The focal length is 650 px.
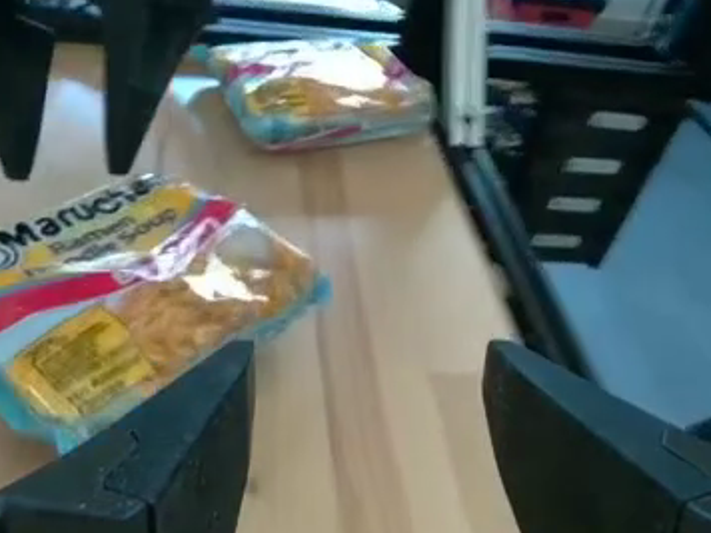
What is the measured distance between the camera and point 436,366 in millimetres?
285

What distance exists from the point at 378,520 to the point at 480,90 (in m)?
0.305

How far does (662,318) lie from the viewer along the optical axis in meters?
1.637

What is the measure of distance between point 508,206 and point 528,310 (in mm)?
84

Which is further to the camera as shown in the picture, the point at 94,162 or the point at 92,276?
the point at 94,162

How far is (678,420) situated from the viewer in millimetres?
1382

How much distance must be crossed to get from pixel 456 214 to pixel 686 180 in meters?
2.130

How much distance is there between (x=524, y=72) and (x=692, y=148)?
2217mm

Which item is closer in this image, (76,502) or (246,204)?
(76,502)

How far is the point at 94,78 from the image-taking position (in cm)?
42.0

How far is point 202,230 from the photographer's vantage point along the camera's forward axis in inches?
10.42

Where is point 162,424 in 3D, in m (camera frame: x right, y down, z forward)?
(-0.022, 0.018, 0.073)

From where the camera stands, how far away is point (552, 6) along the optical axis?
7.510 ft

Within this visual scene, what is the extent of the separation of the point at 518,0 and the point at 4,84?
7.529 feet

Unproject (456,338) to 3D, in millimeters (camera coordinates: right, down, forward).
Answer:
(45, 33, 301)

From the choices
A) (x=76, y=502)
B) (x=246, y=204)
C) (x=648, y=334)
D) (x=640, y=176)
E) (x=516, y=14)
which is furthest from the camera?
(x=516, y=14)

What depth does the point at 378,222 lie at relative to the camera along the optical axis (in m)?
0.357

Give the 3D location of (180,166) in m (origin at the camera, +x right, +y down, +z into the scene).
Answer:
(-0.100, -0.057, 0.363)

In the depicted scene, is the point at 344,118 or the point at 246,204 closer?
the point at 246,204

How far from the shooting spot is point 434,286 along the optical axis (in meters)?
0.326

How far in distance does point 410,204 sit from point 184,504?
0.319m

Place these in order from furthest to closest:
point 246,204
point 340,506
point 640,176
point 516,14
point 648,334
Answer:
point 516,14, point 648,334, point 640,176, point 246,204, point 340,506

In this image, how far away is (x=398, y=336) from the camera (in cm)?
29.5
